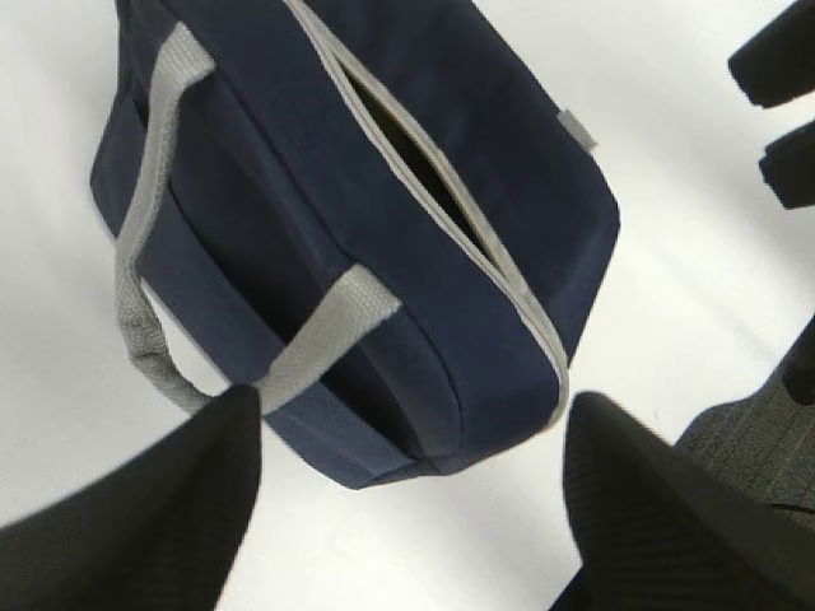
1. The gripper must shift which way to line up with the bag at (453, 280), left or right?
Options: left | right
right
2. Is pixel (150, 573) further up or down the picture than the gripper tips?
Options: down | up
down
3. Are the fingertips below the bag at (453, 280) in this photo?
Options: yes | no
yes
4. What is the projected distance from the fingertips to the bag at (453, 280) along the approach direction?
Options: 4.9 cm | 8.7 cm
8.7 cm
